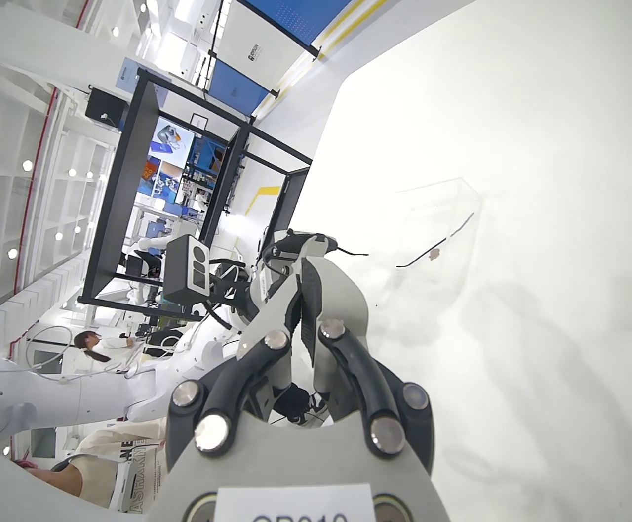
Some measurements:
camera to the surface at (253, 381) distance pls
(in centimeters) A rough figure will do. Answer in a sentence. Seen from the camera, the surface at (253, 381) lies at a depth of 7 cm.
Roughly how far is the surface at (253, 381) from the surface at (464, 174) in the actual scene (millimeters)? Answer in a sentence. Between the surface at (253, 381) and the surface at (464, 174), the distance is 302 mm.
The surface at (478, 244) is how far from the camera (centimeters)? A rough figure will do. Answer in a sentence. From the lens, the surface at (478, 244) is about 23 cm away.
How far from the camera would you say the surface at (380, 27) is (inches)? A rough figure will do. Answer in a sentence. The camera is separated from the surface at (380, 27) by 66 in.
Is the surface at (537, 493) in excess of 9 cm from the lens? yes
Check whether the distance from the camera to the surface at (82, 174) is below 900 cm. yes
